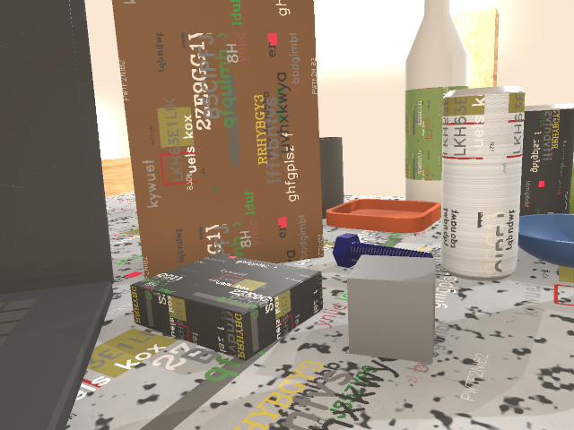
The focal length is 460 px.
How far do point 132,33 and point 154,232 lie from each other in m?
0.147

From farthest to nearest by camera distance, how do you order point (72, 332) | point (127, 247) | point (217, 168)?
point (127, 247) → point (217, 168) → point (72, 332)

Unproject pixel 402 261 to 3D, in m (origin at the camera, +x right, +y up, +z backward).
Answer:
(0.063, -0.025, -0.249)

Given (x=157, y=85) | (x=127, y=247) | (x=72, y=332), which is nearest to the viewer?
(x=72, y=332)

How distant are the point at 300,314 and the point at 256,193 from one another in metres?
0.135

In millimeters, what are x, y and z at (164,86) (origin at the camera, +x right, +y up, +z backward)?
(-91, 96, -342)

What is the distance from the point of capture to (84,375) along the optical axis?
0.745 feet

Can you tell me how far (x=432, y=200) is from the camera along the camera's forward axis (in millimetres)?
565

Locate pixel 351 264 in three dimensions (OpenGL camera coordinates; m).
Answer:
(0.052, -0.041, -0.373)

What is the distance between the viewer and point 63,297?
0.995 feet

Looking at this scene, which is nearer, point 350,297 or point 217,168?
point 350,297

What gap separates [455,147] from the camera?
0.317m

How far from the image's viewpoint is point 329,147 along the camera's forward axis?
0.551 meters

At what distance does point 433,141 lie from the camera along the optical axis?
0.550 m

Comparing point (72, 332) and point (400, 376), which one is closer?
point (400, 376)

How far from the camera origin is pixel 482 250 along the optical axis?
318mm

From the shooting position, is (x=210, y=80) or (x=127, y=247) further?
(x=127, y=247)

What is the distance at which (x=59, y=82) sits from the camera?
12.72 inches

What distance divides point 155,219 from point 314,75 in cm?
17.2

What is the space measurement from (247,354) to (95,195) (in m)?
0.175

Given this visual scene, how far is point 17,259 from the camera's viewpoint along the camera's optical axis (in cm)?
31.8

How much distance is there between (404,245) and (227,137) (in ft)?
0.633

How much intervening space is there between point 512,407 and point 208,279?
173mm
